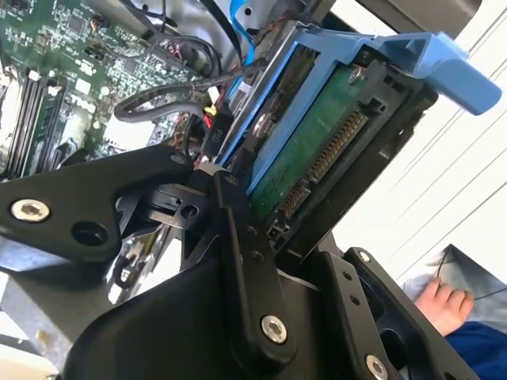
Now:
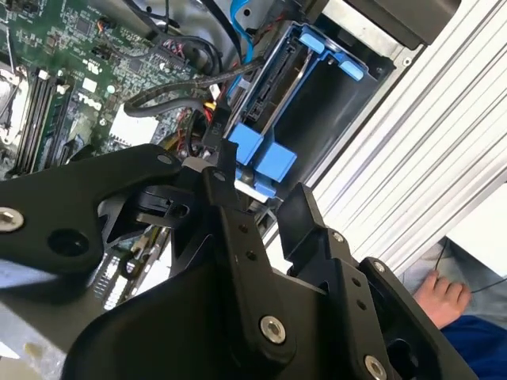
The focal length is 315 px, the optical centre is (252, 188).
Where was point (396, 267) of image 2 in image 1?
[400, 275]
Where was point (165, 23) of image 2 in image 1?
[162, 22]
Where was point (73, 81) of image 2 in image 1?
[65, 83]
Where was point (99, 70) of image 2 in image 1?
[93, 71]
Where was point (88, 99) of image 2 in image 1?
[81, 101]
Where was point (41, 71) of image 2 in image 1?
[32, 72]
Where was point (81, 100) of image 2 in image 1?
[74, 102]
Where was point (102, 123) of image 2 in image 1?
[96, 125]
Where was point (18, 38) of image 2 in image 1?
[7, 36]
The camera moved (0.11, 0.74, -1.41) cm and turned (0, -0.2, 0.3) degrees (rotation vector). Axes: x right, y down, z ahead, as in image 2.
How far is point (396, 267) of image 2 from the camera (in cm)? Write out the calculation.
Match in image 1: (400, 275)
Lens distortion: small
With the camera's turn undone = (400, 275) rotated by (0, 0.2, -0.3) degrees = (402, 274)
Shift in y = 274 - 267 = 7 px, too small to triangulate
Estimated depth ~ 49.0 cm
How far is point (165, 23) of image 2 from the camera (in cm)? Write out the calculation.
Match in image 1: (162, 22)
Lens distortion: small
With the camera's turn undone = (162, 22) rotated by (0, 0.2, -0.3) degrees = (162, 23)
Shift in x = 162 - 165 = -3 px, too small to triangulate
Estimated depth ~ 30.3 cm
